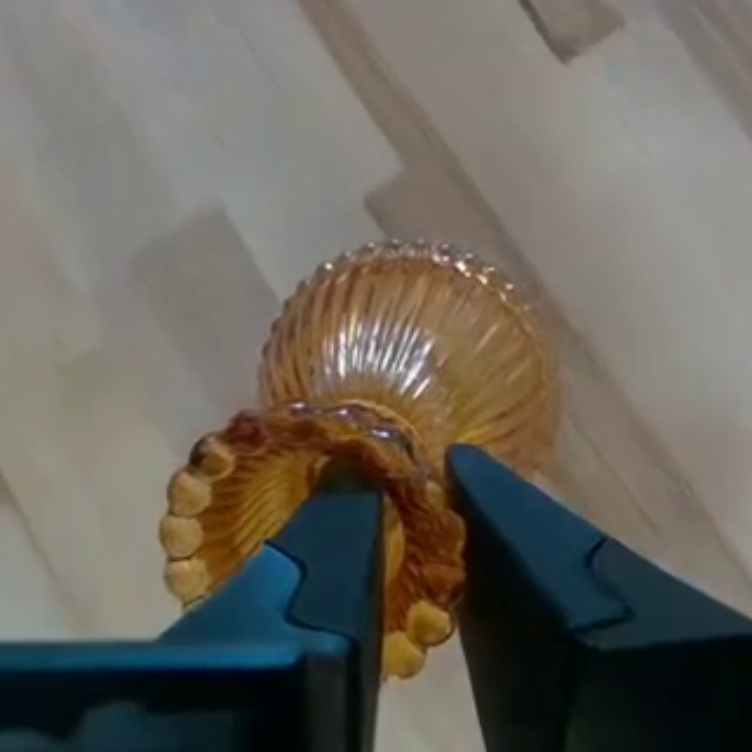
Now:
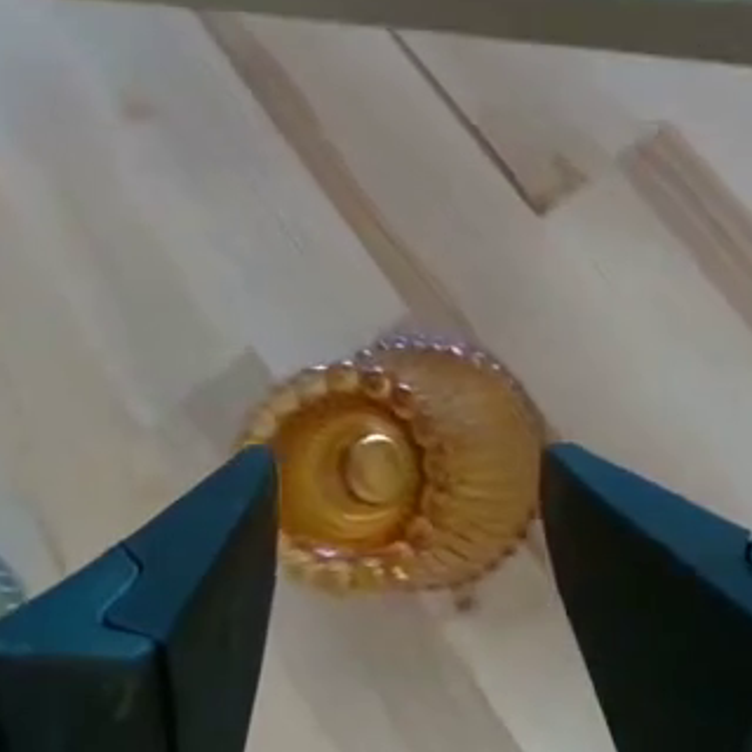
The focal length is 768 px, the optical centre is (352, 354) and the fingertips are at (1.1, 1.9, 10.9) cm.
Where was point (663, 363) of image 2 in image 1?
[693, 246]
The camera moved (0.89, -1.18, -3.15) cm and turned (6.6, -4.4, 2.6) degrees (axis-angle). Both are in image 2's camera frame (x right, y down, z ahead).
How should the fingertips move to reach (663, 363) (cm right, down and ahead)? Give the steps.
In image 1: (693, 246)
Lens distortion: small
With the camera's turn undone = (693, 246) rotated by (-6.6, 4.4, -2.6) degrees = (759, 316)
Disparity in x = 759 − 663 = 96 px
Pixels from centre = 759 − 352 = 407 px
Depth = (focal length × move right − pixels from centre × move ahead) ÷ disparity = (768 × 0.89 − 407 × (-3.15)) ÷ 96 = (683.52 − (-1282.05)) ÷ 96 = 1965.57 ÷ 96 = 20.5 cm
Right of the camera = (x − centre x) × depth ÷ focal length = (663 − 352) × 20.5 ÷ 768 = 8.3 cm
Down from the camera = (y − centre y) × depth ÷ focal length = (363 − 354) × 20.5 ÷ 768 = 0.2 cm
Offset = (right, down, depth) − fingertips = (8.3, 0.2, 20.5) − (1.1, 1.9, 10.9) = (7.2, -1.7, 9.6) cm
Between the fingers? no
